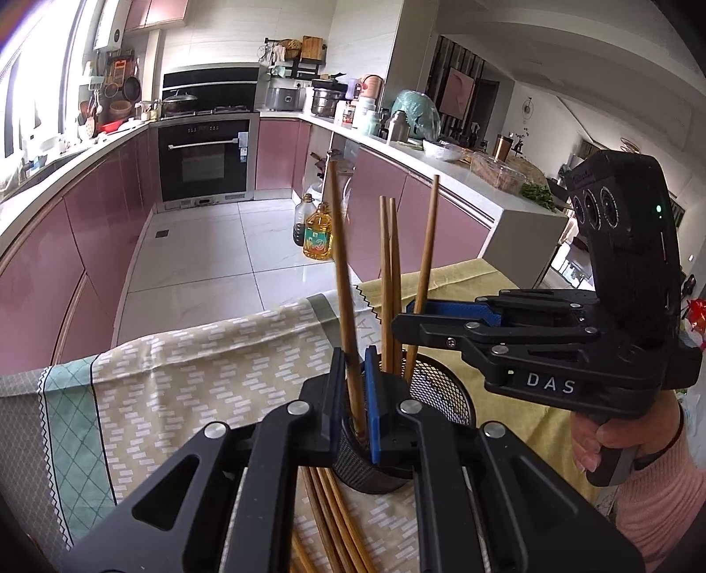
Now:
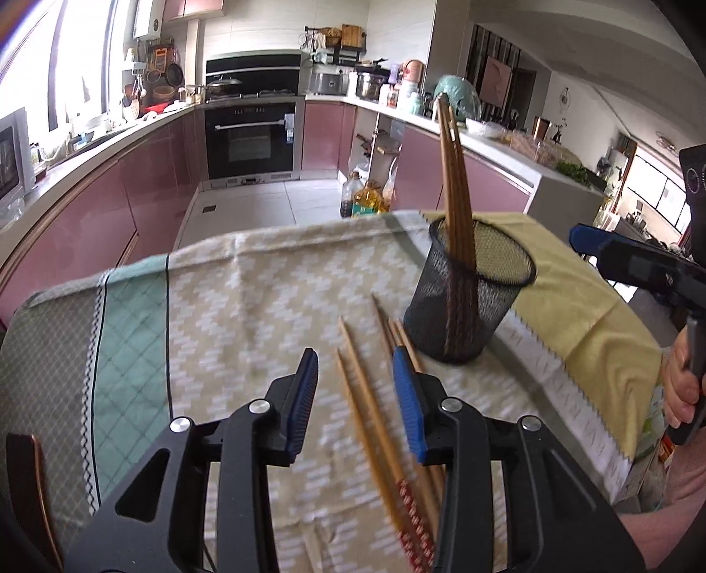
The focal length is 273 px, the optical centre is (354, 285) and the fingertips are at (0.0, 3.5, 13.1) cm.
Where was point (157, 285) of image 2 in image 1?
[87, 401]
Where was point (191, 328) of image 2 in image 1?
[123, 454]
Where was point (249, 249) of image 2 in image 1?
[165, 362]
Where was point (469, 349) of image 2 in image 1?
[394, 487]
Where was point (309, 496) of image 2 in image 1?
out of view
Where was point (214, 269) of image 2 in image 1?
[135, 385]
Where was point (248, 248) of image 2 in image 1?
[164, 361]
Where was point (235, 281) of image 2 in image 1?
[155, 404]
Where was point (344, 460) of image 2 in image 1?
out of view
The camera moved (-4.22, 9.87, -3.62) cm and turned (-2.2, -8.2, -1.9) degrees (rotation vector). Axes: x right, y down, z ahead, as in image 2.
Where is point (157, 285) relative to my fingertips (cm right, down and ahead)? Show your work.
In image 1: (87, 401)
Lens distortion: too large to triangulate
Estimated depth ≈ 22.3 cm
Right of the camera ≈ -20.0 cm
Down from the camera ≈ 0.0 cm
Offset = (right, down, depth) − fingertips = (-20.0, 0.0, 22.3) − (0.0, 3.5, 13.1) = (-20.0, -3.5, 9.2) cm
Would closing now pinch that exact spot? no
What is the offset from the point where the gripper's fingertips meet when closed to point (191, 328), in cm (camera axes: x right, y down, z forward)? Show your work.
In image 1: (123, 454)
Lens distortion: too large to triangulate
Estimated depth ≈ 20.3 cm
Right of the camera ≈ -14.1 cm
Down from the camera ≈ 3.7 cm
Offset = (right, down, depth) − fingertips = (-14.1, 3.7, 20.3) − (0.0, 3.5, 13.1) = (-14.1, 0.2, 7.2) cm
Would closing now pinch that exact spot? no
